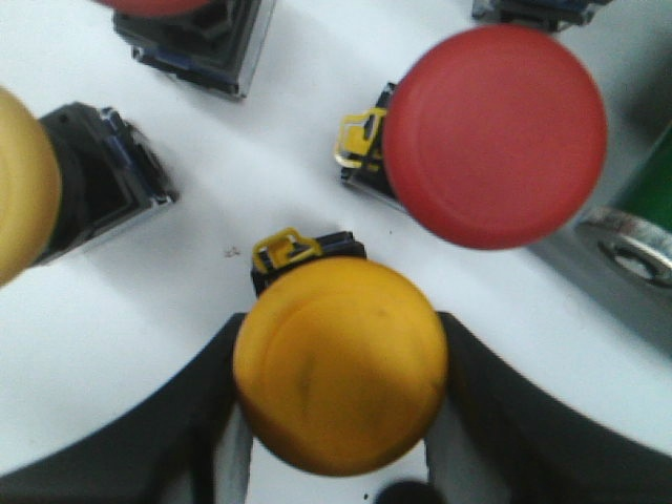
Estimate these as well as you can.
Question: Could you tell me whether the red button at column 496, row 131 would fit into a gap 88 mm wide? Answer yes or no.
Answer: Yes

Question: Could you work out the distance between the yellow button at column 341, row 354 and the red button at column 496, row 131? Measure in millimetres.
Answer: 47 mm

Question: What's the camera's distance to the red button at column 496, row 131? Measure in millimetres.
Answer: 87 mm

Question: Looking at the yellow button at column 341, row 354, how wide is it? Measure in millimetres.
Answer: 40 mm

